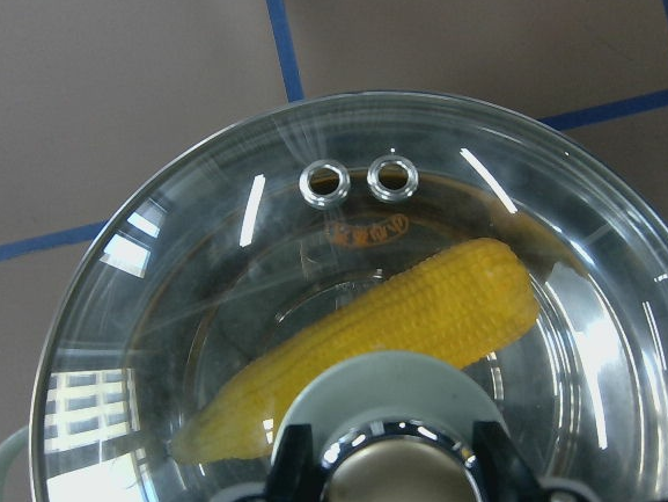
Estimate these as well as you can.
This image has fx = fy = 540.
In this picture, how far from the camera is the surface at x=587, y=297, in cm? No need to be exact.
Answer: It's 22 centimeters away.
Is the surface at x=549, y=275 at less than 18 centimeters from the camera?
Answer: no
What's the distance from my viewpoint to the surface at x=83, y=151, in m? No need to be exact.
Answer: It's 0.34 meters away.
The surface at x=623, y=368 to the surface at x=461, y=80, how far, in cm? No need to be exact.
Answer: Around 19 centimeters, point to point.
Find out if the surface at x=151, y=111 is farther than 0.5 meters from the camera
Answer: no
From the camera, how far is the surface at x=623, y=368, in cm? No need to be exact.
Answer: Estimated at 21 centimeters.
